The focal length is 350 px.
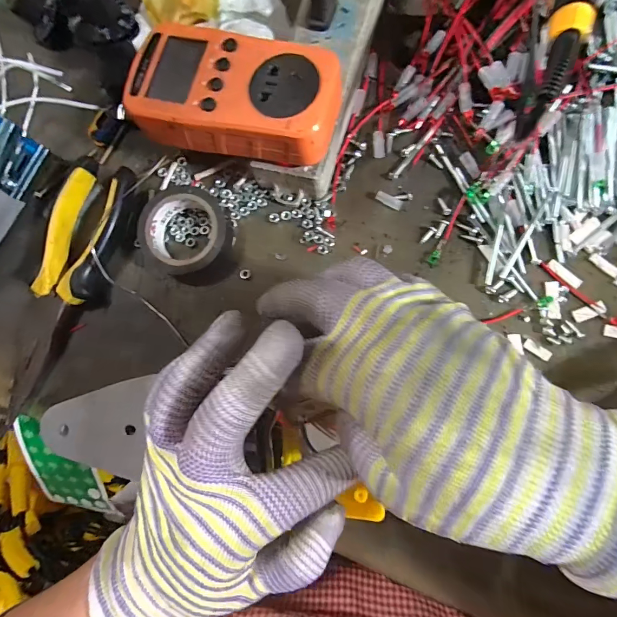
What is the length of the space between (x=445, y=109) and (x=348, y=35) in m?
0.085

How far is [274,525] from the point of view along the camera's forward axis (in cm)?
14.9

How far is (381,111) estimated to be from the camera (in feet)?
0.857

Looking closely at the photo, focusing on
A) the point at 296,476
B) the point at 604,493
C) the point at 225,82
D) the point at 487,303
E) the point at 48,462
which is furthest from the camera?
the point at 48,462

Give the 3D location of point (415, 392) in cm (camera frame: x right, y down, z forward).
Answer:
(3.6, 2.8, 11.6)

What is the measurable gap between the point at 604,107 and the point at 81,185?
1.230 feet

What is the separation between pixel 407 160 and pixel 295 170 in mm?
86

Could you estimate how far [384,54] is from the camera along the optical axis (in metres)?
0.273

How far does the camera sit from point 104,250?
0.252 m

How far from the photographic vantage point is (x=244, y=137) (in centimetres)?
21.0

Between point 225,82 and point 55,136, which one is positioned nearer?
point 225,82

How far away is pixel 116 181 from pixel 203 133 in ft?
0.271

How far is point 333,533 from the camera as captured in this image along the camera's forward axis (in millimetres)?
166

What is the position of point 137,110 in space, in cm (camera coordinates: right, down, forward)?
(-10.4, -12.0, 21.2)

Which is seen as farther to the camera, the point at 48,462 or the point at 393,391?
the point at 48,462

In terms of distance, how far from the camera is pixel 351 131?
261 mm

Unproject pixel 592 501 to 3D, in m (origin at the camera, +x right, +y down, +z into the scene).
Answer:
(0.086, 0.058, 0.105)

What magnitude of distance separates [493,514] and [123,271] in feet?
0.871

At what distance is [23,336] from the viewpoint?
10.10 inches

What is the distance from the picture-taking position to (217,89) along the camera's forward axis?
0.675 ft

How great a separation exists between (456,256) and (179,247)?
20.3cm

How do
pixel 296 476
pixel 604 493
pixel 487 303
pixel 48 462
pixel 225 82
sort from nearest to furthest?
pixel 604 493 < pixel 296 476 < pixel 225 82 < pixel 487 303 < pixel 48 462

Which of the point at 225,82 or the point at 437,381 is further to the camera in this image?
the point at 225,82
